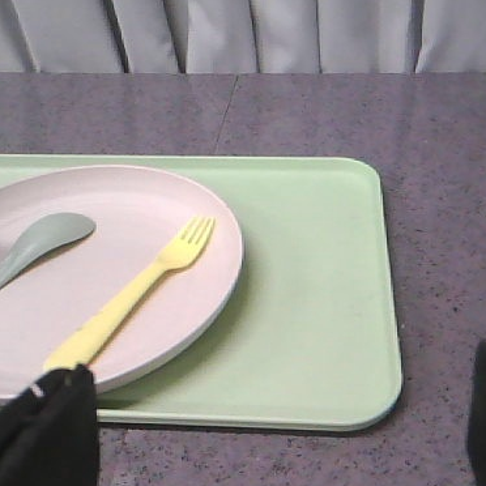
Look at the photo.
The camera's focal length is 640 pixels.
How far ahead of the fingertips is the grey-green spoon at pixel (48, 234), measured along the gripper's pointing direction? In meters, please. about 0.331 m
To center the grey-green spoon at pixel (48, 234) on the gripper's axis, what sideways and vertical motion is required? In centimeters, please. 16.0 cm left and 9.1 cm down
